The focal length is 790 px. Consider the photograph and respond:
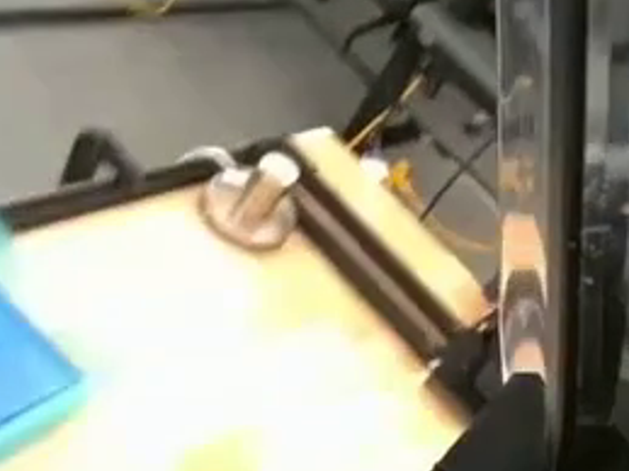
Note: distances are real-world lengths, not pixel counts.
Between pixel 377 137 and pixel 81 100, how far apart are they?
0.931 m

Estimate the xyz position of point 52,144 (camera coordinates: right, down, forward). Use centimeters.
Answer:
(-64.6, -22.7, 215.5)

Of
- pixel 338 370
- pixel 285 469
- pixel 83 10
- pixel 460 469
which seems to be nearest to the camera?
pixel 460 469

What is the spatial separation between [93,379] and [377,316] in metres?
0.335

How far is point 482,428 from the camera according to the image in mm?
82

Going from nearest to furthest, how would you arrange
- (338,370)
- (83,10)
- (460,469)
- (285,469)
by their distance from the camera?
(460,469) < (285,469) < (338,370) < (83,10)

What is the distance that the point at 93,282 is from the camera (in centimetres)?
72.9

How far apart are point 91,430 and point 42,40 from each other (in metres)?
2.033

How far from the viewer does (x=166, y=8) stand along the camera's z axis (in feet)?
9.487

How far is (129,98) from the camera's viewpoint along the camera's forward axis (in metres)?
2.436

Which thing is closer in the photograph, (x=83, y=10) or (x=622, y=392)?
(x=622, y=392)

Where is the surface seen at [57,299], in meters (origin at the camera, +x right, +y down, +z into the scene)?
(-0.194, 0.051, 0.653)

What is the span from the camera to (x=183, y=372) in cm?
70.1

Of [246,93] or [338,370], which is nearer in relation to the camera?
[338,370]

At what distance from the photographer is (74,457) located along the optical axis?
606 mm

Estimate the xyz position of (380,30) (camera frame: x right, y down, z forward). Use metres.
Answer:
(0.310, -0.933, 3.627)

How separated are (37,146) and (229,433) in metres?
1.610

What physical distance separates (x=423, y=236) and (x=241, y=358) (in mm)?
345

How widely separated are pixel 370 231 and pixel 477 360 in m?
0.202

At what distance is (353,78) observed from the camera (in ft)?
10.476

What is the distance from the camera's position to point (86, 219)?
30.62 inches

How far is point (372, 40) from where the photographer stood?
3.508 metres

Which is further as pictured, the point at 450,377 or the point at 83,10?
the point at 83,10
